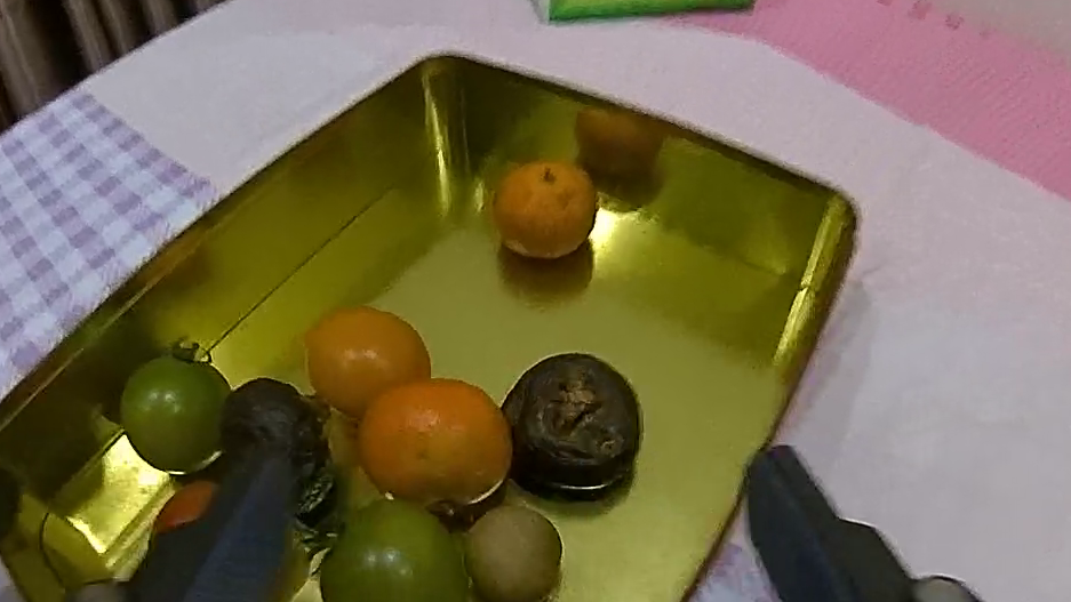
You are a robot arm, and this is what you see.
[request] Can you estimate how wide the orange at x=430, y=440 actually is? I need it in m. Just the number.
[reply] 0.039
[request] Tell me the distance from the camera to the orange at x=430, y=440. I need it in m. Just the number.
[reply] 0.167
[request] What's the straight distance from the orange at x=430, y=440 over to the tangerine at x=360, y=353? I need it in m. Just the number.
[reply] 0.039
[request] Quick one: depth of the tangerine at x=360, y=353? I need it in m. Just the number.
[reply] 0.193
